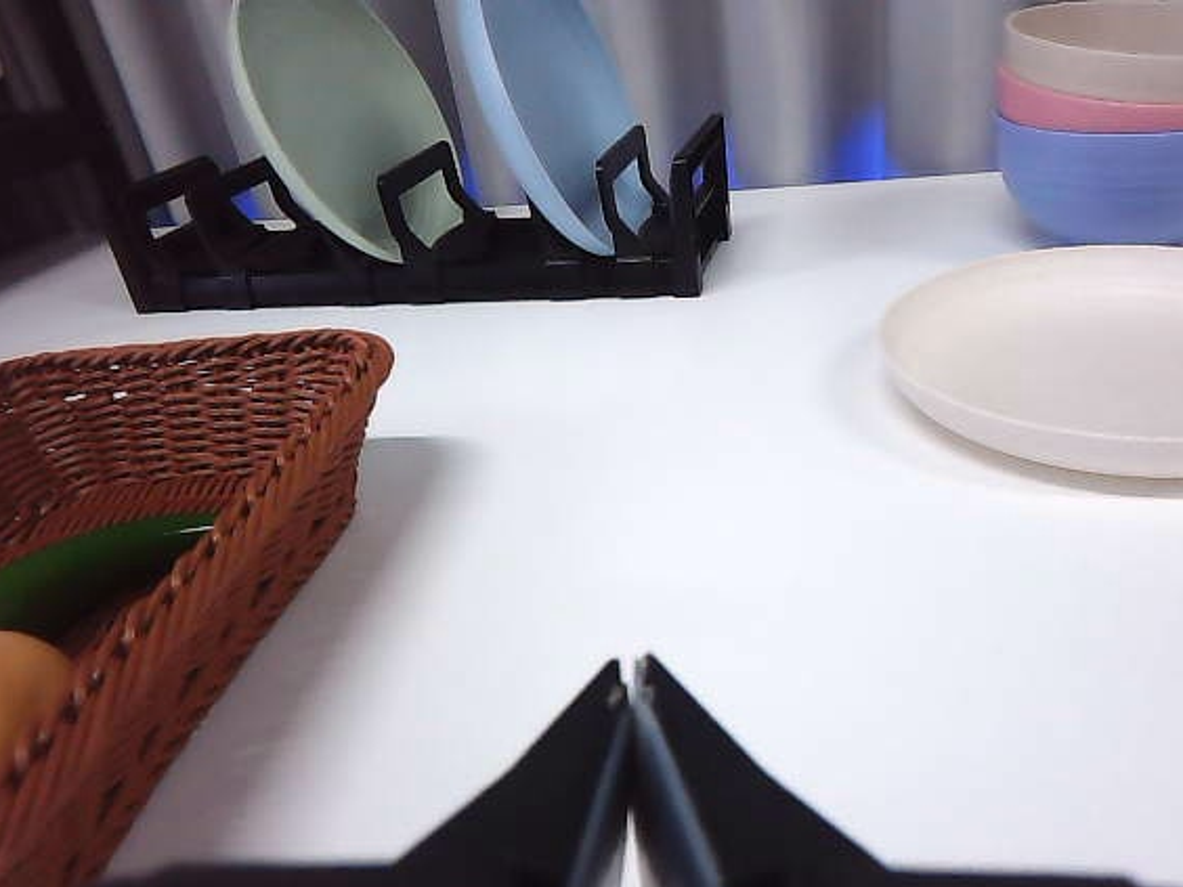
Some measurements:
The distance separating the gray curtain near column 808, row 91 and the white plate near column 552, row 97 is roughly 21 centimetres.
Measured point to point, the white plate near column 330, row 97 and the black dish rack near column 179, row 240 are 16 centimetres apart.
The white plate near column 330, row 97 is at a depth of 61 centimetres.
